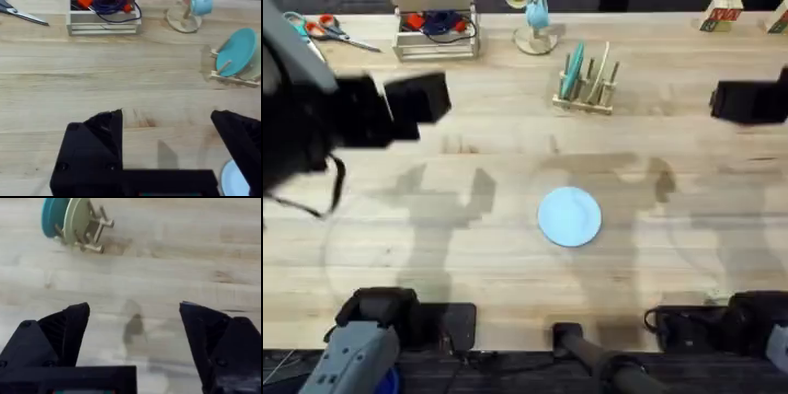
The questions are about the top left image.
(1) Give the depth of the teal plate at <235, 52> relative to the camera. A rough figure will do.
Solution: roughly 475 mm
(2) Range to the surface at <83, 116>? A rough figure will do.
Solution: roughly 433 mm
(3) The surface at <239, 80> further away than the surface at <192, 148>?
Solution: yes
(4) Less than 700 mm between the lens and the surface at <177, 61>?
Solution: yes
(5) Estimate the distance that separates the surface at <83, 116> and the teal plate at <235, 52>. A rough figure will do.
Solution: roughly 383 mm
(6) Guess how far the surface at <197, 51> is from the lens. A rough figure will do.
Solution: roughly 547 mm
(7) What distance separates the surface at <132, 105> from the surface at <239, 80>? A rough figure will do.
Solution: roughly 280 mm
(8) How far does the surface at <132, 105> lie from the point of view of this shot? A rough figure will do.
Solution: roughly 460 mm
